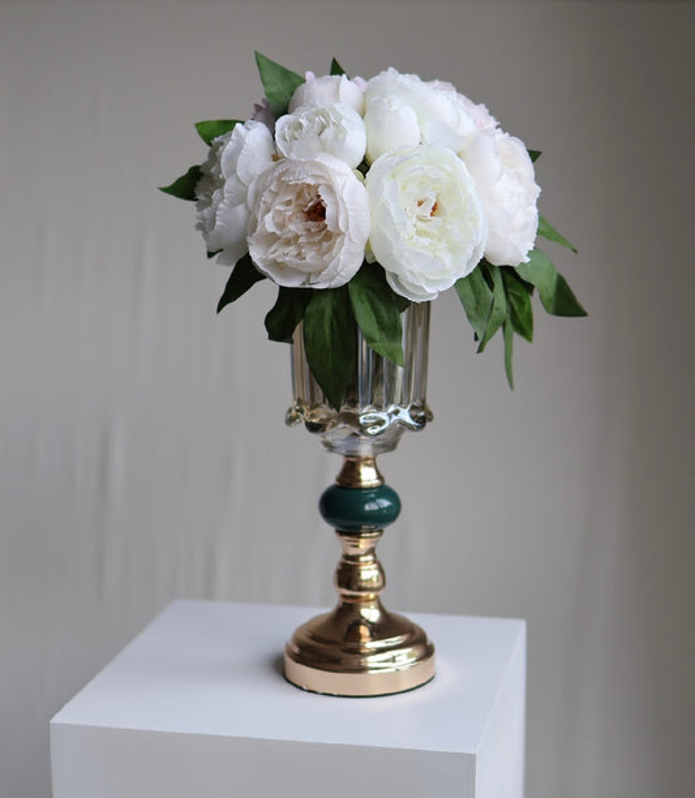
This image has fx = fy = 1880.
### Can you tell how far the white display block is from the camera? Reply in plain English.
The camera sees the white display block at a depth of 1.47 meters.

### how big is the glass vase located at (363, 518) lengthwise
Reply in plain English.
Physically, the glass vase located at (363, 518) is about 0.32 meters in length.

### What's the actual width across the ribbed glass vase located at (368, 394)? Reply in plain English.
The ribbed glass vase located at (368, 394) is roughly 0.12 meters across.

